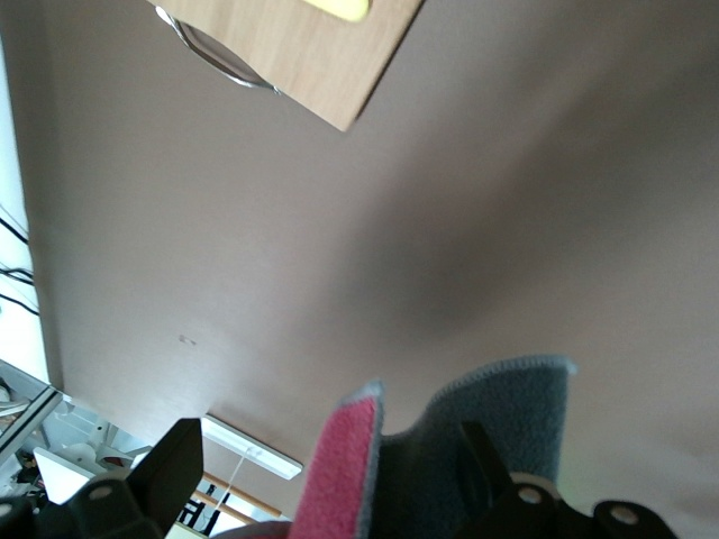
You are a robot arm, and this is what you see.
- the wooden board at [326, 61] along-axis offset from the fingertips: 17.7 centimeters
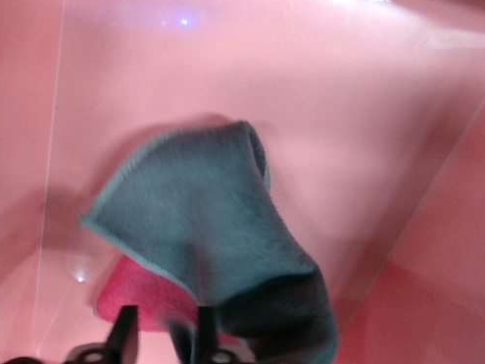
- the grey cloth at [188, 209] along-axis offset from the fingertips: 3.3 centimeters
